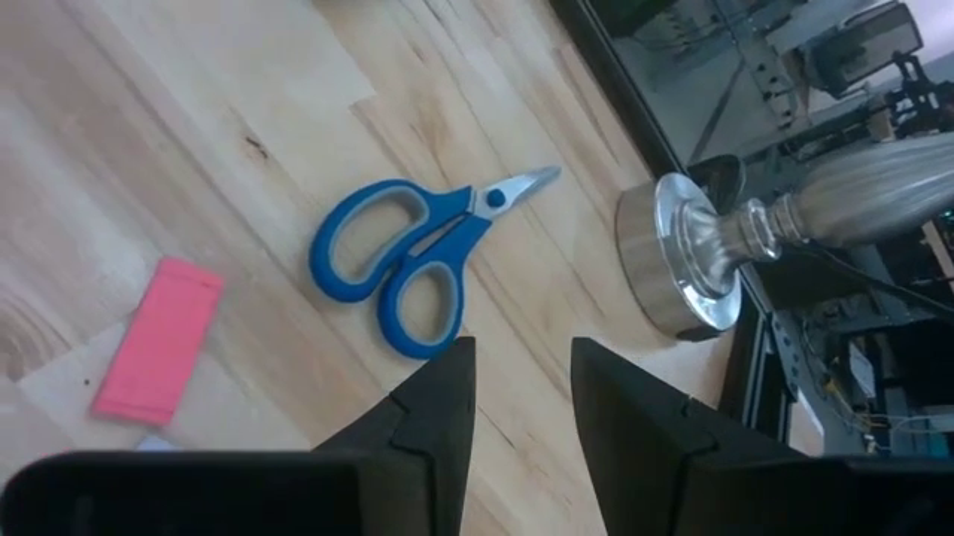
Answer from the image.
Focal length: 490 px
Query: Compute the lateral displacement of the pink eraser at (157, 341) from the center of the fingertips. Use a full sentence.
Result: The off-center distance of the pink eraser at (157, 341) from the gripper centerline is 106 mm to the left.
Query: hmm, the scissors at (410, 261)... left of my hand or right? Use a full sentence.
Result: Compared with the jaws, the scissors at (410, 261) is off to the left.
